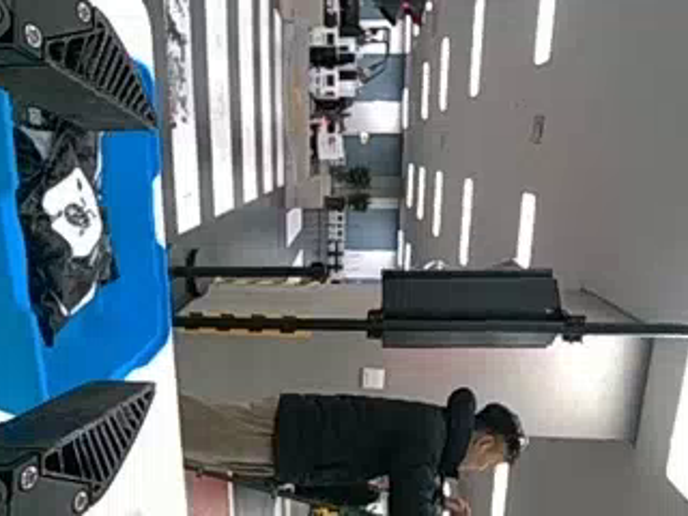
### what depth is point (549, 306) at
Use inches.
74.9 in

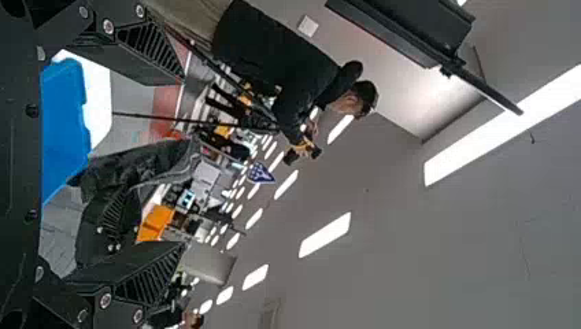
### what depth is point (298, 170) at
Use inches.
265.4 in

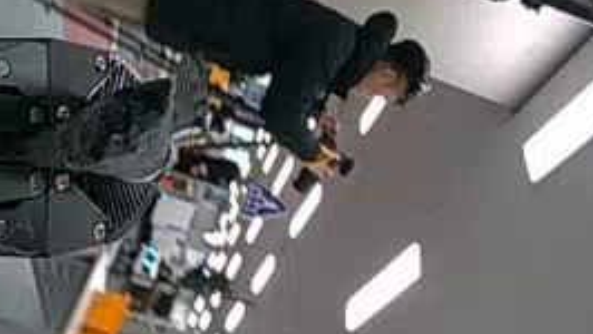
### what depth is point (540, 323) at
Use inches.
85.9 in

